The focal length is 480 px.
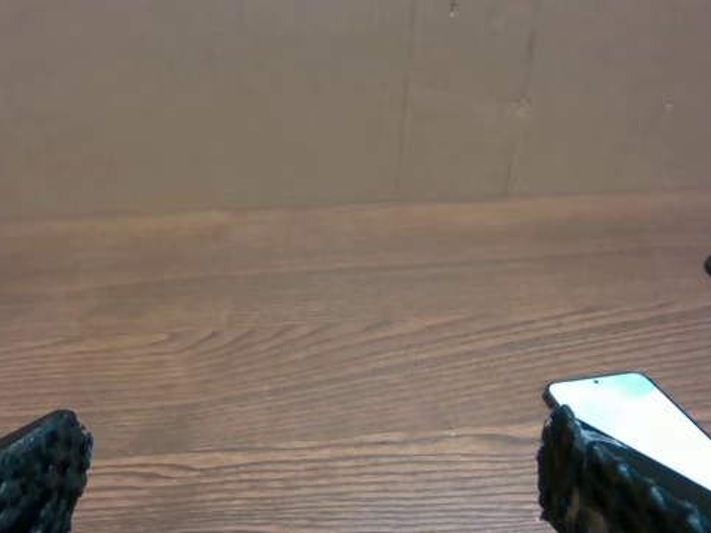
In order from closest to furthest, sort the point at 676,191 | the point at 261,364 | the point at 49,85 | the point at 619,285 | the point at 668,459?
the point at 668,459, the point at 261,364, the point at 619,285, the point at 49,85, the point at 676,191

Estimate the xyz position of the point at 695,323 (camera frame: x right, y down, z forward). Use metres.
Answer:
(0.283, 0.048, 0.419)

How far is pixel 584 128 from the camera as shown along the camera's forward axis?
63.1 cm

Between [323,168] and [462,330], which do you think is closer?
[462,330]

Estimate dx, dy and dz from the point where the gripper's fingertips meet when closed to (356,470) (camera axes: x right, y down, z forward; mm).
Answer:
(8, 87, 190)

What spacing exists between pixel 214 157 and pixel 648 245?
1.655 feet

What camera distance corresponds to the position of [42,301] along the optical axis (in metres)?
0.429

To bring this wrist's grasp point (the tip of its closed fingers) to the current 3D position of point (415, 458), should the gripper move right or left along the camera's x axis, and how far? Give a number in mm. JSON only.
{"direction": "right", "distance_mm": 44}

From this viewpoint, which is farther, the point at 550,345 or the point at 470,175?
the point at 470,175

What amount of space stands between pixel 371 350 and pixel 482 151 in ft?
1.173

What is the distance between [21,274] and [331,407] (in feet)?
1.198

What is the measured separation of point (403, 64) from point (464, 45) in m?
0.072

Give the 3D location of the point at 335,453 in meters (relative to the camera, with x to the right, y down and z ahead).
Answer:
(-0.013, 0.115, 0.295)

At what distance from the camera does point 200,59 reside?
525 mm

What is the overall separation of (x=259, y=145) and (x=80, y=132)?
0.688 ft

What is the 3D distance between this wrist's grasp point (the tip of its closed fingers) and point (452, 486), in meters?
0.214

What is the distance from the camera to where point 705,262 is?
1.664 ft

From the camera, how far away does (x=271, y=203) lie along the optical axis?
24.25 inches

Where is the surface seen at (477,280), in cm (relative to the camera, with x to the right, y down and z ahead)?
(11.7, 1.4, 47.5)

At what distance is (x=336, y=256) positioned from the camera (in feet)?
1.681

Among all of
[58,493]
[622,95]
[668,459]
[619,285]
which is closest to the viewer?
[58,493]

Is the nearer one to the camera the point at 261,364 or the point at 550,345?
the point at 261,364

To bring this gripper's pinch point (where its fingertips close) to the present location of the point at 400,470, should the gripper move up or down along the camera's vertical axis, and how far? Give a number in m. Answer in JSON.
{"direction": "down", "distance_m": 0.087}

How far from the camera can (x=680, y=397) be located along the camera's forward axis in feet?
1.133

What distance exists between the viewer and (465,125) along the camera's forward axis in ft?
1.989

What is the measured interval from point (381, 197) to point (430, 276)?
0.190 metres

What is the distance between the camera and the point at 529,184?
2.156 feet
